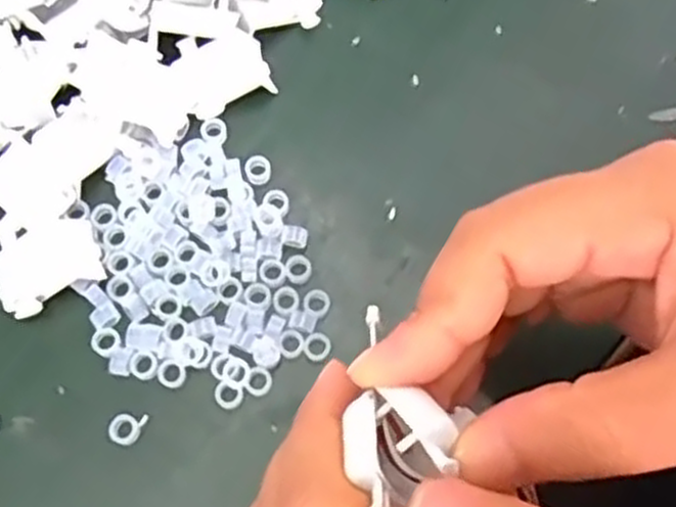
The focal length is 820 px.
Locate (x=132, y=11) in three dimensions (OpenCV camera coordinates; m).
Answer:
(-0.071, -0.084, 0.282)

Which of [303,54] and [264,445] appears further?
[303,54]

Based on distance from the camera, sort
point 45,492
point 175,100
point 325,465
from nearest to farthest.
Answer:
1. point 325,465
2. point 45,492
3. point 175,100

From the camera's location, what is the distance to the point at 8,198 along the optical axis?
270 mm

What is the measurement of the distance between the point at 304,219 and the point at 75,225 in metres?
0.076

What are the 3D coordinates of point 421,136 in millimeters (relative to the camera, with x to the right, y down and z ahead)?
(30, -42, 290)

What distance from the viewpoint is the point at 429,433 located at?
0.580 ft

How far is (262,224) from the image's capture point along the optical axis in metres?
0.273

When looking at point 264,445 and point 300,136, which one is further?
point 300,136

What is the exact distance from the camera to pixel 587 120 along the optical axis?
0.292 metres

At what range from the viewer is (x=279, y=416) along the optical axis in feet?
0.858

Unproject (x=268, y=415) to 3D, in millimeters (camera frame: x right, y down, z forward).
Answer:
(-22, 52, 262)

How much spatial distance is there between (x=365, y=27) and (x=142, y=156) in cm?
9.5

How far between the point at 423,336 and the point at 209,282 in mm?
108

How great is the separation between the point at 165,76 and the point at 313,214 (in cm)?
7.2

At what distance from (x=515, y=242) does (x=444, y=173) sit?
0.366 feet

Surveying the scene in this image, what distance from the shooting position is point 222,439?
10.16 inches

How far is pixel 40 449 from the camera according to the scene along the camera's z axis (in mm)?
256

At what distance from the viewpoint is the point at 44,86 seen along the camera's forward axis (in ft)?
0.932

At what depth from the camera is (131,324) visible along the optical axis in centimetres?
26.4

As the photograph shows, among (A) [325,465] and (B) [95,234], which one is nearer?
(A) [325,465]

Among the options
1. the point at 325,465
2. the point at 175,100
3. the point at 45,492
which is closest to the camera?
the point at 325,465

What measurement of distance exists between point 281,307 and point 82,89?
10.3cm
